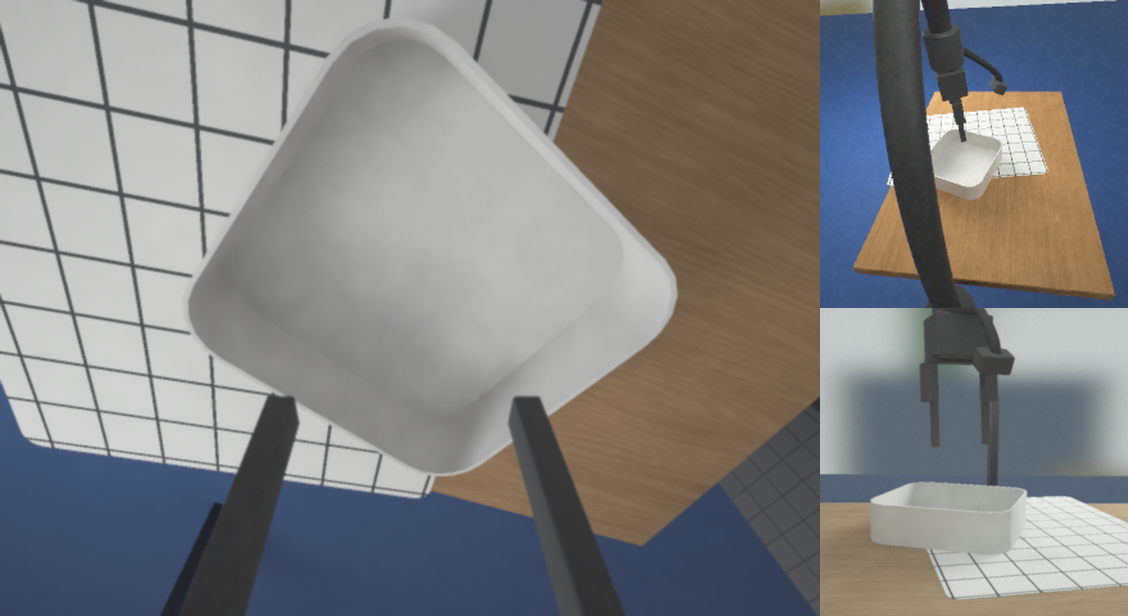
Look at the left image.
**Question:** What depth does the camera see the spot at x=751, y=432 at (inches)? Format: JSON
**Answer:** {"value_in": 12}

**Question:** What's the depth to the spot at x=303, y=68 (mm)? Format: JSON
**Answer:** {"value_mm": 189}

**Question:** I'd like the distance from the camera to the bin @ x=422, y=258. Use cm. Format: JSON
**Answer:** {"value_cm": 23}

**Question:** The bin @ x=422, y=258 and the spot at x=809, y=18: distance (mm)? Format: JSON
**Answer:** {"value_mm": 204}

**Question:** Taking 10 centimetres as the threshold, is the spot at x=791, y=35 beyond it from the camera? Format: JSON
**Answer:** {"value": true}

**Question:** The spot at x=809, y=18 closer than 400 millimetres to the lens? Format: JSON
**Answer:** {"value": true}

